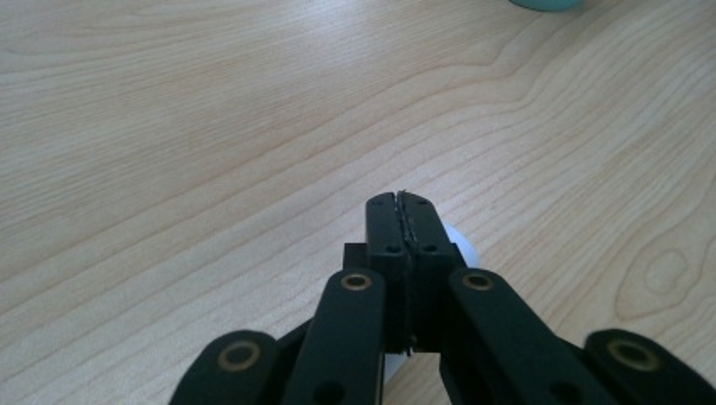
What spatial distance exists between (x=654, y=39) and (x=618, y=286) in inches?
6.31

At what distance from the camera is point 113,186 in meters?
0.137

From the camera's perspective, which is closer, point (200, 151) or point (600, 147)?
point (200, 151)

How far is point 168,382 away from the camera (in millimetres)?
112

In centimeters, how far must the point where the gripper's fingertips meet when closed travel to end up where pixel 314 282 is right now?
3.6

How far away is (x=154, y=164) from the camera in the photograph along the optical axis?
0.143 m

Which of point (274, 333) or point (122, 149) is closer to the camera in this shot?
point (274, 333)

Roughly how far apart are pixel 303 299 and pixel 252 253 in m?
0.025

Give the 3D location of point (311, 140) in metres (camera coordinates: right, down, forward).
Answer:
(-0.020, -0.026, 0.155)

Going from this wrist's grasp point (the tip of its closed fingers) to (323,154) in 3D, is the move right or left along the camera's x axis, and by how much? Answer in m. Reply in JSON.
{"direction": "left", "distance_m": 0.024}

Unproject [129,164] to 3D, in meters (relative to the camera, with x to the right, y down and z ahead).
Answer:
(-0.089, -0.015, 0.142)

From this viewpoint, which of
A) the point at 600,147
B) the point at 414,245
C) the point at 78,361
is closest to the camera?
the point at 414,245

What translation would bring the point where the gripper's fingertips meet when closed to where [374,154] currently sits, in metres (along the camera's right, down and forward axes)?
(-0.003, -0.028, 0.042)

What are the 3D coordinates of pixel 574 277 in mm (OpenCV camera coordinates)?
(84, 29, 140)

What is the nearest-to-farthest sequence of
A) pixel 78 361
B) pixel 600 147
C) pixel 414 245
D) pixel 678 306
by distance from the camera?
pixel 414 245, pixel 78 361, pixel 678 306, pixel 600 147

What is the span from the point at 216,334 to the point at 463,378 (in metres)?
0.083

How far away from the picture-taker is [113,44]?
167 millimetres

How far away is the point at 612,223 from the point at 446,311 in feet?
0.387

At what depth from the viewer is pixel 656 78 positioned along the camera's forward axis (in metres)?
0.195

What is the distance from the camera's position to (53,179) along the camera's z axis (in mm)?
136

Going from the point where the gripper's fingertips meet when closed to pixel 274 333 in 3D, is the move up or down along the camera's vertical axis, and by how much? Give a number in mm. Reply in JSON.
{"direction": "down", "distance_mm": 36}

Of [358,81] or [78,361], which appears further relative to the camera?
[358,81]

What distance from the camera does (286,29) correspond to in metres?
0.182

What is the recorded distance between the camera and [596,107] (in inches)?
7.15

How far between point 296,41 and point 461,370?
164mm

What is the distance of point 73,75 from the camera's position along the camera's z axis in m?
0.157
